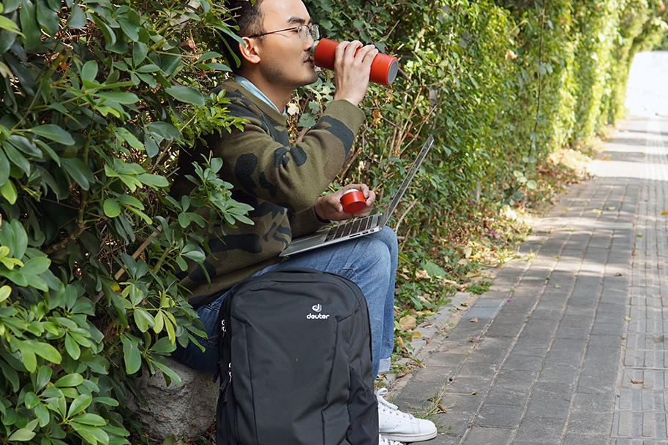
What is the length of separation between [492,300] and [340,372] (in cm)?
332

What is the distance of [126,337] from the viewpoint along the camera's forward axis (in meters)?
2.50

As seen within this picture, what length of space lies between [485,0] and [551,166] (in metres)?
6.88

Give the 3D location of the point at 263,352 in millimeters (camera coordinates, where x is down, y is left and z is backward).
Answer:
(413, 225, -2792)

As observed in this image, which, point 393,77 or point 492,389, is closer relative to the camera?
point 393,77

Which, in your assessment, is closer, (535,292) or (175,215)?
(175,215)

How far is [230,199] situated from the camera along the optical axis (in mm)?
2719

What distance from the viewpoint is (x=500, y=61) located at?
26.1 feet

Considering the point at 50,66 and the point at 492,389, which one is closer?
the point at 50,66

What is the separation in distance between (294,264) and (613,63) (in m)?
22.7

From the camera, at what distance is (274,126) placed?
3223 millimetres

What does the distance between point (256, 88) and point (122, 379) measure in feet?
3.74

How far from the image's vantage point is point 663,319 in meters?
5.51

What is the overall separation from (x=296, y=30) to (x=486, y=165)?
15.5ft

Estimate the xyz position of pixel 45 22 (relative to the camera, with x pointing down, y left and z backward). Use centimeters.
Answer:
(-43, 62, -190)

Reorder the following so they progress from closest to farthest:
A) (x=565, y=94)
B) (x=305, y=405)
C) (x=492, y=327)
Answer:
1. (x=305, y=405)
2. (x=492, y=327)
3. (x=565, y=94)

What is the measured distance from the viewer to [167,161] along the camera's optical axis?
9.77 ft

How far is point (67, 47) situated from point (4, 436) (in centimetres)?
97

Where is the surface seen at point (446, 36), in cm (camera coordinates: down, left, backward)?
(-123, -74, -582)

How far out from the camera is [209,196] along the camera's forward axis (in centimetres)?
267

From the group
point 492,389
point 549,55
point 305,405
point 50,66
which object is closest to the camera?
point 50,66

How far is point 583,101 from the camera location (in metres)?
17.1

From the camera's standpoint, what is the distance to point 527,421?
3.76m
